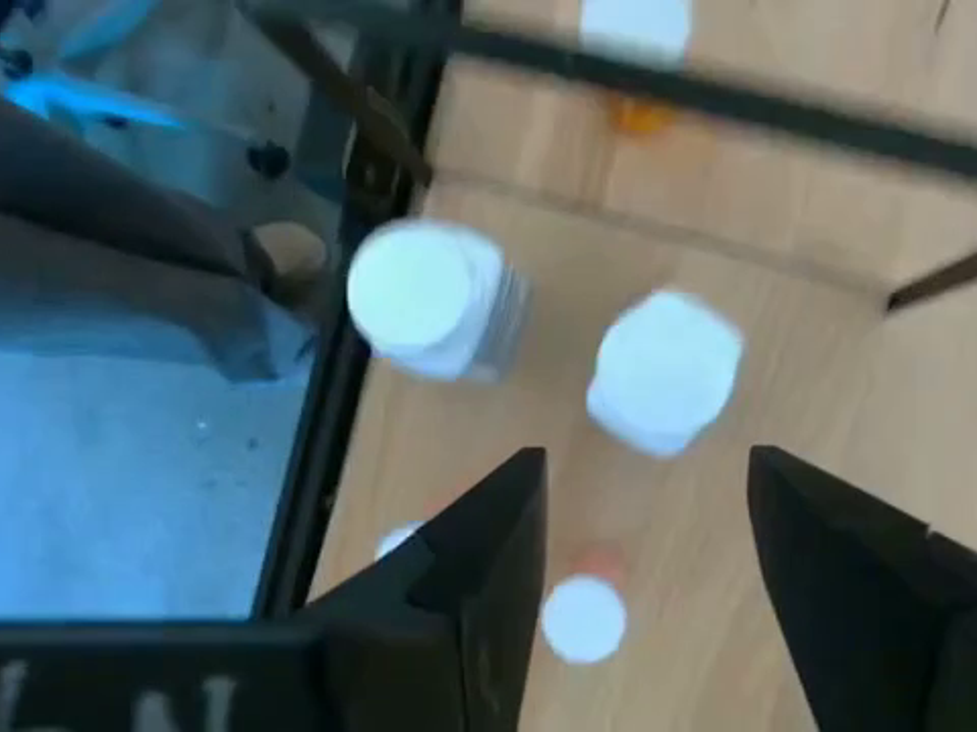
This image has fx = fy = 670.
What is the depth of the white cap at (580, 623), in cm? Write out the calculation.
Physical span ≈ 2.7 cm
Opposite edges: (553, 650), (614, 590)
Span in the image = √((614 - 553)² + (650 - 590)²) = 86 px
Distance from the camera = focal length × physical span / span in the image = 670 × 2.7 / 86 = 21.0 cm
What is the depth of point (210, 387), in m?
1.188
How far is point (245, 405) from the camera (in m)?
1.180
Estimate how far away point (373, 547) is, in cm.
27.9
